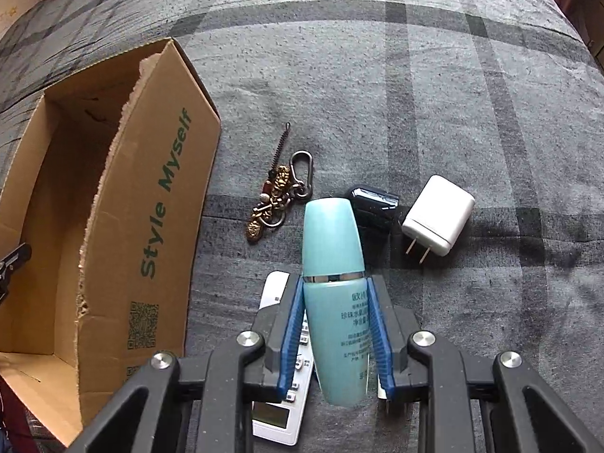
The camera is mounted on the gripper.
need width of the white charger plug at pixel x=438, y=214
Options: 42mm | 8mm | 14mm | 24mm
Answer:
42mm
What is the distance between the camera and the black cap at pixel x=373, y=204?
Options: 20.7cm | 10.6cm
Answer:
20.7cm
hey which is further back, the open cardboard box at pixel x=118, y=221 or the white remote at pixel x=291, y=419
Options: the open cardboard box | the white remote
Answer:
the white remote
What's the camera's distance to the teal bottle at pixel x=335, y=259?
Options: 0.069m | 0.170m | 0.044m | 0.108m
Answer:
0.108m
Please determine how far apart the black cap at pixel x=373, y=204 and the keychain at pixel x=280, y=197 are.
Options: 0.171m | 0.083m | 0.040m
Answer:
0.083m
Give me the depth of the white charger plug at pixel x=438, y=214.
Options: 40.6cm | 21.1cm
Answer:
21.1cm
